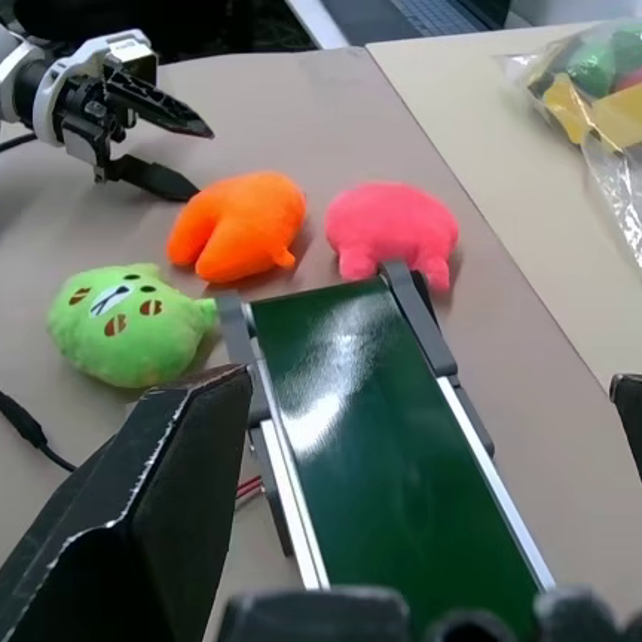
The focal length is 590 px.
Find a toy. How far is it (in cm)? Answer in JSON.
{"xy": [238, 226], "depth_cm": 40.8}
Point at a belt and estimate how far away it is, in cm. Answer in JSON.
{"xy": [372, 446], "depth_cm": 28.7}
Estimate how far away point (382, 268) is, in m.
0.360
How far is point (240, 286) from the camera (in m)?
0.417
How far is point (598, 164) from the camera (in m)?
0.527
